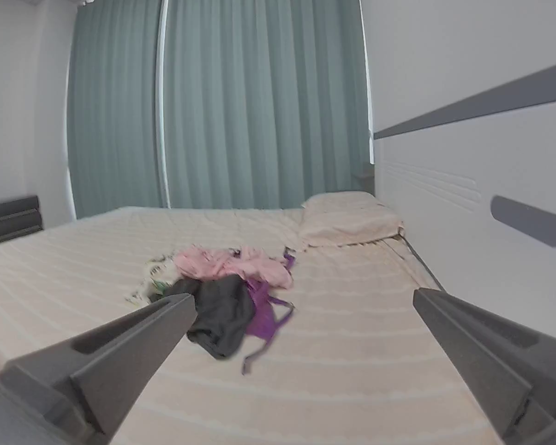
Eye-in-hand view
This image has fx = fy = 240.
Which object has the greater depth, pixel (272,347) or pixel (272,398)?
The more distant is pixel (272,347).

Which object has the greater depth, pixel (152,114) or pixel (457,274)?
The more distant is pixel (152,114).

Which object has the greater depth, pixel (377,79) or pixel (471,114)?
The more distant is pixel (377,79).

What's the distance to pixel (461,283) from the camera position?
Roughly 42 cm from the viewpoint.

